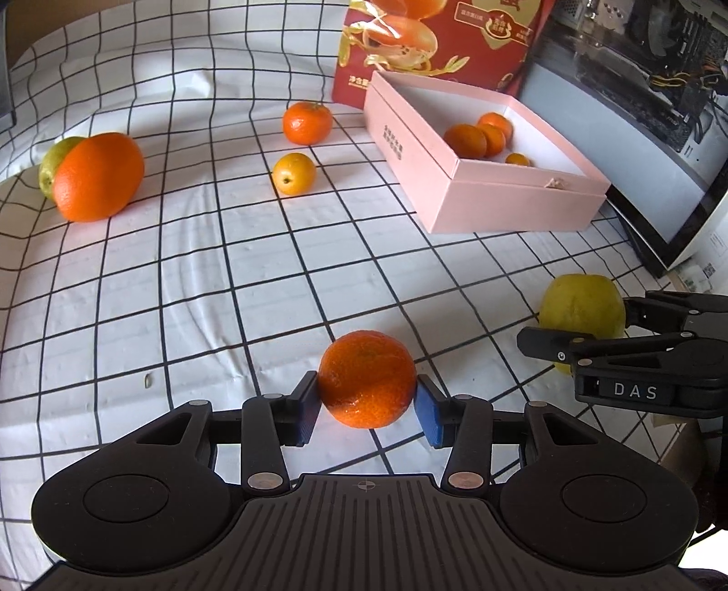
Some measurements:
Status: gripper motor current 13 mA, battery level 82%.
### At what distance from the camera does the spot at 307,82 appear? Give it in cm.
35.2

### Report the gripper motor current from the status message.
The gripper motor current is 13 mA.

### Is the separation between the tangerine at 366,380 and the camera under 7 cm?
no

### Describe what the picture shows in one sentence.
A black gripper holds an orange fruit above a white cloth with black grid lines, with more fruit, a pink box holding fruit and a second gripper holding a yellow-green fruit nearby.

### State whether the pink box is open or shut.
Open.

